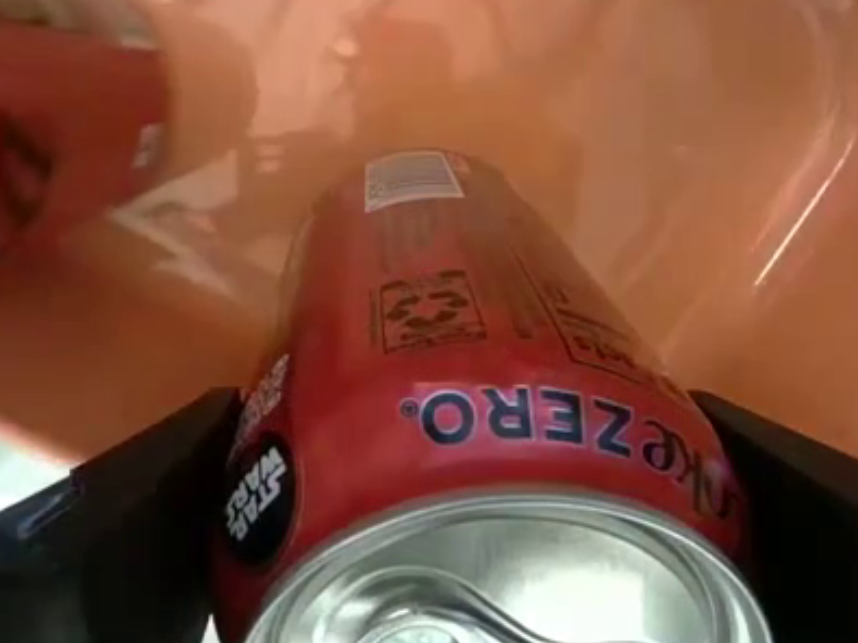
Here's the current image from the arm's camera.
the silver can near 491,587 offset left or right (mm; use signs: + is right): 2
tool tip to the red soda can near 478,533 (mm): 44
